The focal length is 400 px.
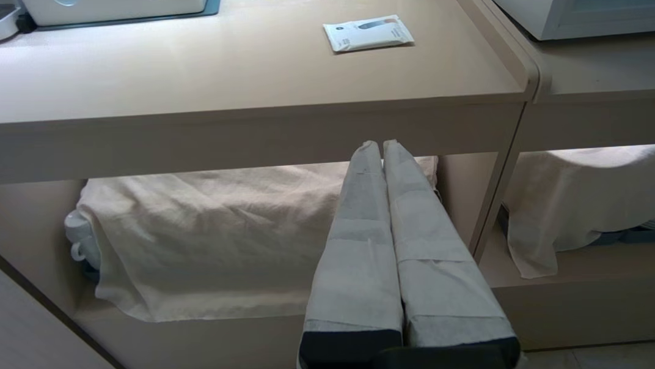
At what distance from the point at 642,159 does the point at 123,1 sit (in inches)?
39.61

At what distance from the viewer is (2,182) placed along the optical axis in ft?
1.876

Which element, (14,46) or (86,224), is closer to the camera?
(14,46)

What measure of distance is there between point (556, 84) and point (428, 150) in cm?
18.5

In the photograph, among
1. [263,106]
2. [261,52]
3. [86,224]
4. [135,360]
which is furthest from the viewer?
[135,360]

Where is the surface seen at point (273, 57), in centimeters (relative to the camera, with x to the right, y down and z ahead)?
(-8.0, -18.6, 58.1)

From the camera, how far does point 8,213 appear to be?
0.705 m

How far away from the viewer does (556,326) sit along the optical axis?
1.007 m

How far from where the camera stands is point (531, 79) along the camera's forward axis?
0.473 meters

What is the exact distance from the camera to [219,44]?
2.031 ft

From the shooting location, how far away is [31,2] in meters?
0.664

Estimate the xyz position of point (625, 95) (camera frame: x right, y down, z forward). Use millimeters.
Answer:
(383, -115, 489)

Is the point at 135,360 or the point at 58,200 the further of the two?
the point at 135,360

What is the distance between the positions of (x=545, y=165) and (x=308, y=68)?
54.9 cm

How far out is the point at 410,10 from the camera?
68.3cm

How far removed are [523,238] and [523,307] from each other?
0.582 ft

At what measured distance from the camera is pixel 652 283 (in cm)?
86.7

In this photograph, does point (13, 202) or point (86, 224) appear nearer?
point (13, 202)

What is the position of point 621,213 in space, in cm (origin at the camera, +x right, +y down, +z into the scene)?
(63.2, 6.3, 82.4)

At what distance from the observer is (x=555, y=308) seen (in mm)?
933

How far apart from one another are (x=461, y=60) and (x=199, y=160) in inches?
15.29

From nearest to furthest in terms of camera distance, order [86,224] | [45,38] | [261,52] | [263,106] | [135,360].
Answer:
[263,106] < [261,52] < [45,38] < [86,224] < [135,360]

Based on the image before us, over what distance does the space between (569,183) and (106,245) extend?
3.118 feet
